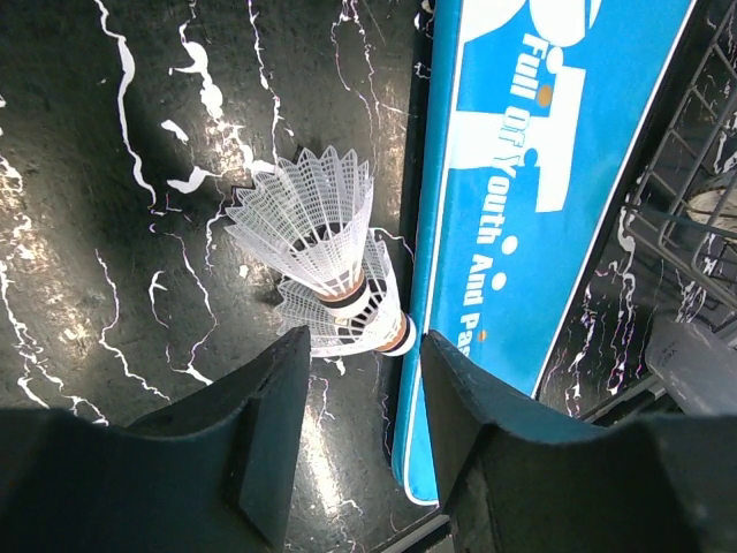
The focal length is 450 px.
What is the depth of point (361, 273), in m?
0.204
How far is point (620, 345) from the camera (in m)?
0.421
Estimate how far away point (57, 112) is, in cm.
15.8
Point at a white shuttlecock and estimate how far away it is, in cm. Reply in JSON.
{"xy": [303, 219], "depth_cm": 21.7}
